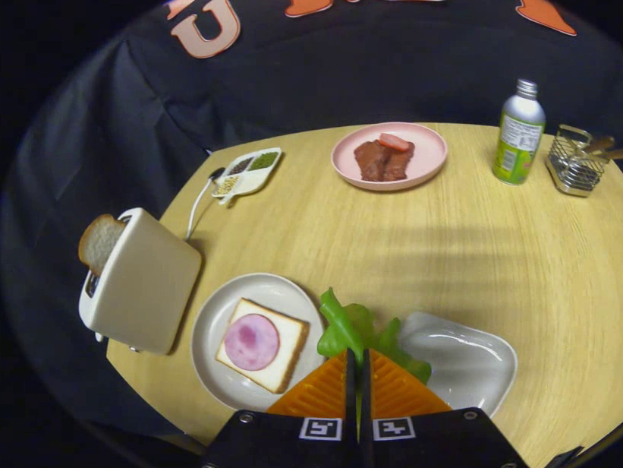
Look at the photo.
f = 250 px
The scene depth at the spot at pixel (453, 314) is 0.219 meters.
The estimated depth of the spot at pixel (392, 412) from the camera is 0.068 meters.
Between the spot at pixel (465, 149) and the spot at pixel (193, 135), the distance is 1.007 meters.
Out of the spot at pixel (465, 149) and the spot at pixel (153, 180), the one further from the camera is the spot at pixel (153, 180).
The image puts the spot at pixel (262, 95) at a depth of 0.668 meters.
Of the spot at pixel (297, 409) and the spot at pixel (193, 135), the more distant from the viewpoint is the spot at pixel (193, 135).
